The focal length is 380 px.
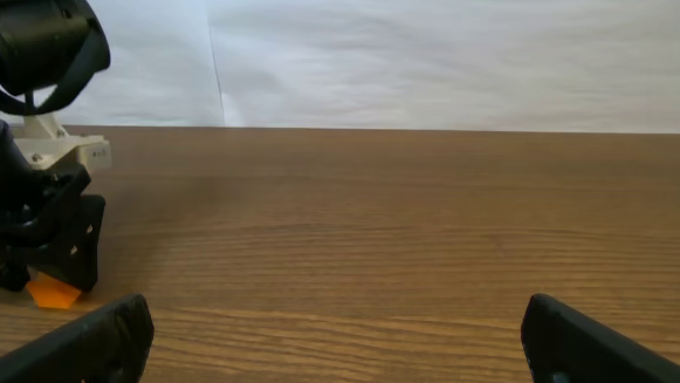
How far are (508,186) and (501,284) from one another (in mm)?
179

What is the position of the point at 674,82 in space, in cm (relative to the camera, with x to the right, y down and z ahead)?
(49.7, -16.2, 57.2)

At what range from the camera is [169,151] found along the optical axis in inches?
22.67

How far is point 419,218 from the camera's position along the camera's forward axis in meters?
0.428

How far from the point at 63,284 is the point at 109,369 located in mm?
290

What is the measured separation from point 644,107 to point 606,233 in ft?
1.050

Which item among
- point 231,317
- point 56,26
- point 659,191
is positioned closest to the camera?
point 56,26

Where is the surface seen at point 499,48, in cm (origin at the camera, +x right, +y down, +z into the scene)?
(23.1, -20.7, 55.8)

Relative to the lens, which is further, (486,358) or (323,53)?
(323,53)

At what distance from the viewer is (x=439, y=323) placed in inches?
12.04

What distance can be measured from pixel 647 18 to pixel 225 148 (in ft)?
2.036

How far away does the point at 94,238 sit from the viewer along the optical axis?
0.987ft

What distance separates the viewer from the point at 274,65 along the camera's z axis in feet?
1.936

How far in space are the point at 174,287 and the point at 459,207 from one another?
31.3 cm

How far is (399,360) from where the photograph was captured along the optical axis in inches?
10.94

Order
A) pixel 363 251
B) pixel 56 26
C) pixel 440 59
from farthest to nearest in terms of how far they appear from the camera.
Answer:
pixel 440 59, pixel 363 251, pixel 56 26

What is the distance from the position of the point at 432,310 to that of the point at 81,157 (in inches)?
12.35

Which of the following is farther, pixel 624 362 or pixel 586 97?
pixel 586 97

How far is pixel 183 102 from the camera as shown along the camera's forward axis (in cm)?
63.4

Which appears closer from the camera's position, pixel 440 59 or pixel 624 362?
pixel 624 362

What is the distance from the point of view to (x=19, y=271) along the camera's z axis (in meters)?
0.308

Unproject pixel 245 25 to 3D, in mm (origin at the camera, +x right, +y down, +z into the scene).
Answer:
(-139, -244, 561)

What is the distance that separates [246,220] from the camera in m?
0.426
